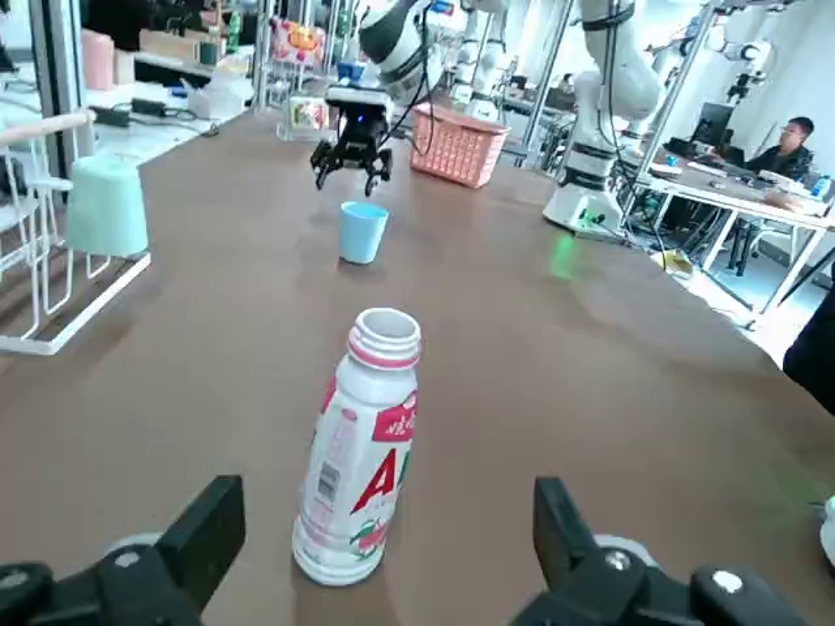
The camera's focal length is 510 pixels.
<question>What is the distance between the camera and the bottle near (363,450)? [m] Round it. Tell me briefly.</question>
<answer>From where the picture was taken, the bottle near (363,450) is about 0.29 m away.</answer>
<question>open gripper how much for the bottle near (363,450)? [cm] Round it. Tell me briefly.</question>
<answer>Side to side, the width of the bottle near (363,450) is about 6 cm.</answer>
